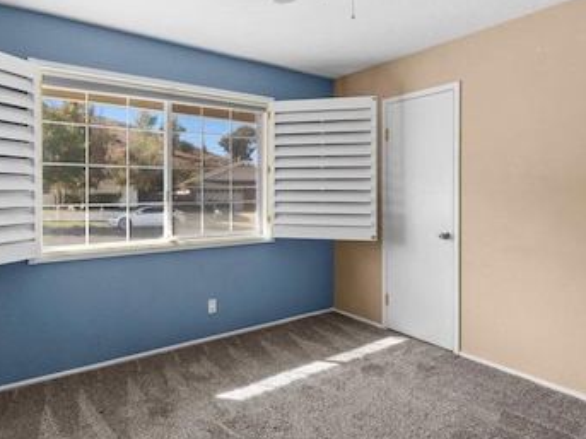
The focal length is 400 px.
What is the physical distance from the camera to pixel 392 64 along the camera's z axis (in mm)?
3456

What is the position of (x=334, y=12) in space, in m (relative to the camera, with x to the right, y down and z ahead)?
(0.25, -1.31, 2.48)

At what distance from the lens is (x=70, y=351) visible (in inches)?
102

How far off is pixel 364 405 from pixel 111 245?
76.4 inches

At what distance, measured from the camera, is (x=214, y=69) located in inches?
123

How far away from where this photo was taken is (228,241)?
3323 millimetres

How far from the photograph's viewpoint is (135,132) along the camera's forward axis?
9.37 feet

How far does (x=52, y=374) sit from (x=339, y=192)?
8.01ft

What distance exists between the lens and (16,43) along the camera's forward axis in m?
2.23

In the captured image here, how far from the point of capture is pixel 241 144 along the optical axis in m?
3.51

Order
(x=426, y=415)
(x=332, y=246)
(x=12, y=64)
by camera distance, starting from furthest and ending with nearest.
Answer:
(x=332, y=246)
(x=426, y=415)
(x=12, y=64)

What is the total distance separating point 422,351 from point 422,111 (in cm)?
185

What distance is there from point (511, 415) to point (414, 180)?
1720 mm

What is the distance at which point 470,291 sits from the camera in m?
3.08

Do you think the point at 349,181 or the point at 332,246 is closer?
the point at 349,181

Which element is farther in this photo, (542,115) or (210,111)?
(210,111)

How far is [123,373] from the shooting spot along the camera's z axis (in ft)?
8.71

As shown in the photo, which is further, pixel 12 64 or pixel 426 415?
pixel 426 415

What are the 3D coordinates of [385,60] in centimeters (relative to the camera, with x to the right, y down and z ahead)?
(78, -139, 346)

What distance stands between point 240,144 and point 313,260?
1331 mm

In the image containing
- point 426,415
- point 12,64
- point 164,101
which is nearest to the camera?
point 12,64

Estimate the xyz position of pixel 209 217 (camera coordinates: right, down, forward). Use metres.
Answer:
(-0.72, -0.03, 3.34)

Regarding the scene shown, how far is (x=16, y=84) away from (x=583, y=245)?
3.34 metres
